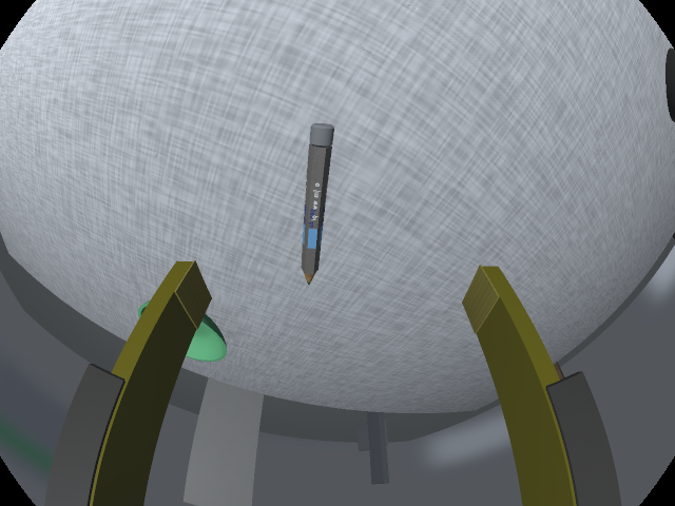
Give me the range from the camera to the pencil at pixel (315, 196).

approximately 116 millimeters

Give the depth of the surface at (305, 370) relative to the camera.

approximately 251 millimeters

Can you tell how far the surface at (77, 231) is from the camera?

approximately 131 millimeters

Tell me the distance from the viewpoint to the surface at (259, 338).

approximately 210 millimeters

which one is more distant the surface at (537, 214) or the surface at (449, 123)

the surface at (537, 214)

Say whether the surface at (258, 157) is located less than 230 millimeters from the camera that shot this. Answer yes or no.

yes

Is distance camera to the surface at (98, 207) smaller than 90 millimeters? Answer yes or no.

no

